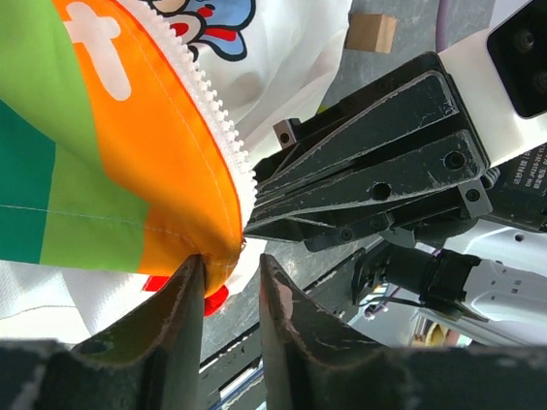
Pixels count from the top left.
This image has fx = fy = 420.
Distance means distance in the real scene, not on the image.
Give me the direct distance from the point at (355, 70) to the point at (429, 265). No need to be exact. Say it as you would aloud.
Thirty-one centimetres.
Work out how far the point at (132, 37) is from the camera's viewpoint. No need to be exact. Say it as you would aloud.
Twelve centimetres.
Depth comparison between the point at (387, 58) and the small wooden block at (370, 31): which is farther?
The point at (387, 58).
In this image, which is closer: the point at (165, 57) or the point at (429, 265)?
The point at (165, 57).
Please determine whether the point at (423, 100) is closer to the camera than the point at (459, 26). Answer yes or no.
Yes.
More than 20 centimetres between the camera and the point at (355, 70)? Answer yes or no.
Yes.
